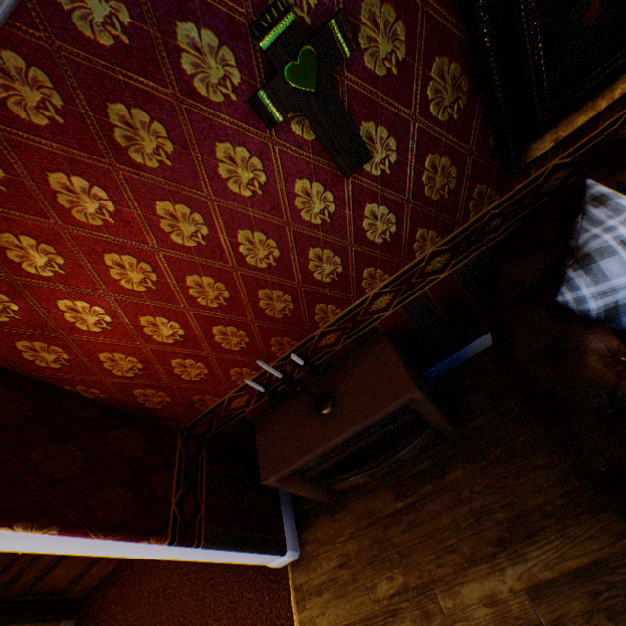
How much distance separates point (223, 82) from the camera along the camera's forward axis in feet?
3.72

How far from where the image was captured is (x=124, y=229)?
1367mm

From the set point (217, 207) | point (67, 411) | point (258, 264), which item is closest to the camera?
point (217, 207)

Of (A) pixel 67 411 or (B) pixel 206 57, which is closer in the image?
(B) pixel 206 57

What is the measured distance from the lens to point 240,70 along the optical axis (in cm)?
112

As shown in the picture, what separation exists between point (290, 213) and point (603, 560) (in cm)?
240

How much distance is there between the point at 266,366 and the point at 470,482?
65.2 inches

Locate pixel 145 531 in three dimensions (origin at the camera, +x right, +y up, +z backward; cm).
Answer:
(-93, -121, -173)

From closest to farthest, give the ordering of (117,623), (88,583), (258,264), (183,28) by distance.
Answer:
(183,28) → (258,264) → (117,623) → (88,583)

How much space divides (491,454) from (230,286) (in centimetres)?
208

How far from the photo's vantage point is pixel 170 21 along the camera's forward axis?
39.7 inches

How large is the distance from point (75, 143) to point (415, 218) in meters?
1.51

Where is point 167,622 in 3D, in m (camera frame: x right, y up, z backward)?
(-1.36, -2.91, -2.94)

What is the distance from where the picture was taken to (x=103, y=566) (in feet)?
12.1

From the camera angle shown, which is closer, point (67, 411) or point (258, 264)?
point (258, 264)

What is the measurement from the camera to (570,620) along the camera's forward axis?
1593 millimetres

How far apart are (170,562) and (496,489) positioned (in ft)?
10.9

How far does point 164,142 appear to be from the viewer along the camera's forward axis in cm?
121

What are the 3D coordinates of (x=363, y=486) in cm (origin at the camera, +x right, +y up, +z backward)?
(41, -142, -256)

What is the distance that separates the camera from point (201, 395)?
7.06 feet

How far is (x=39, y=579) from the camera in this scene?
339 cm

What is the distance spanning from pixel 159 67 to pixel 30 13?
13.7 inches
